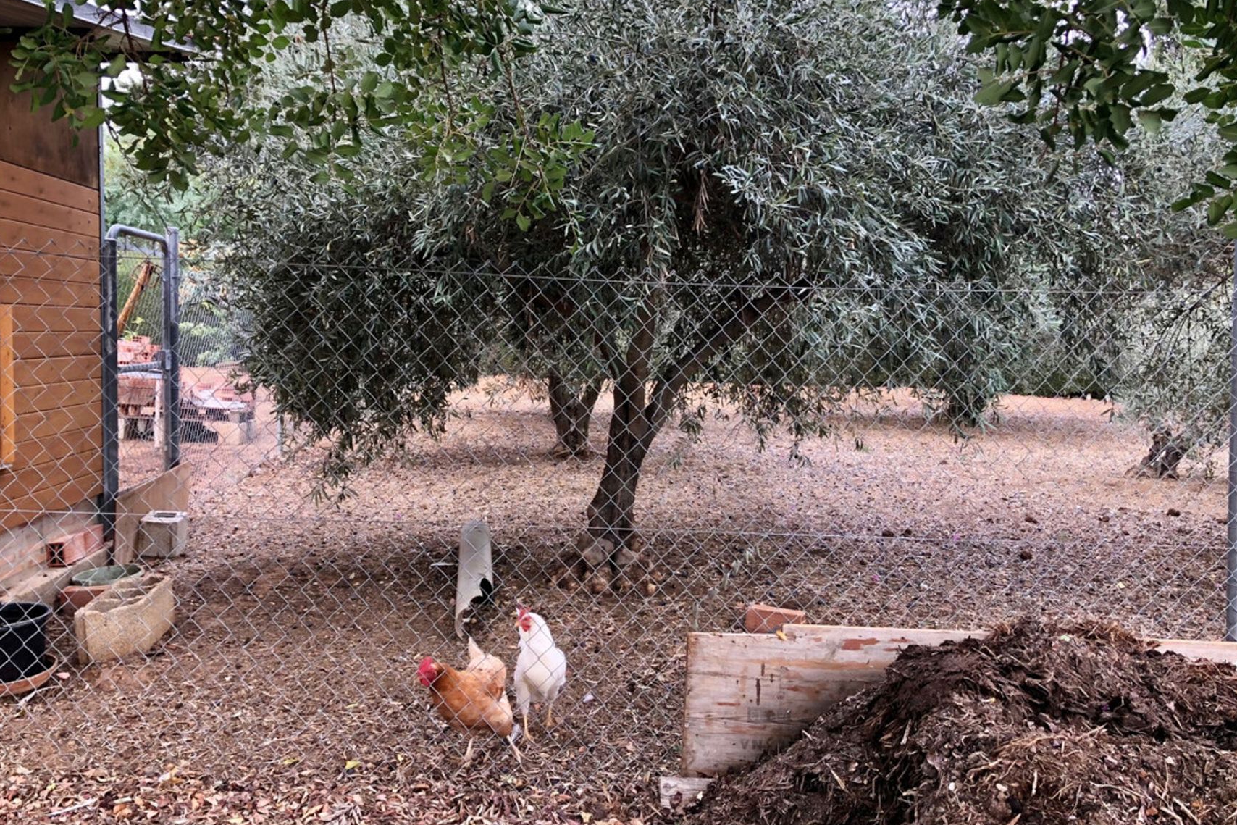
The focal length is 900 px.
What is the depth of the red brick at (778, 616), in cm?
359.6
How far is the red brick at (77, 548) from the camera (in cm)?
564.1
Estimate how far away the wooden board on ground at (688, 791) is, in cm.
303.3
